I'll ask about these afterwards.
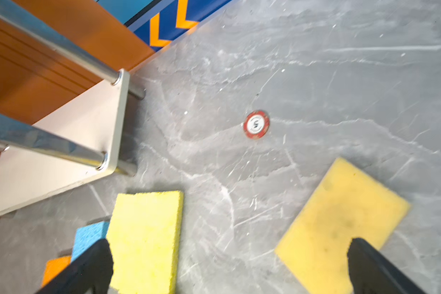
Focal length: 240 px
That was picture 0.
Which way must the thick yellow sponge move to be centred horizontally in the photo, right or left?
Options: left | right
left
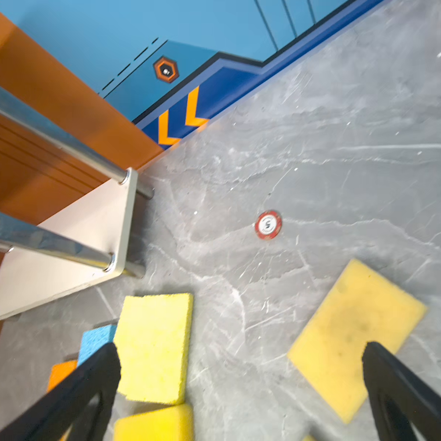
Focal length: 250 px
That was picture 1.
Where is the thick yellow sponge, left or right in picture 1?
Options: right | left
right
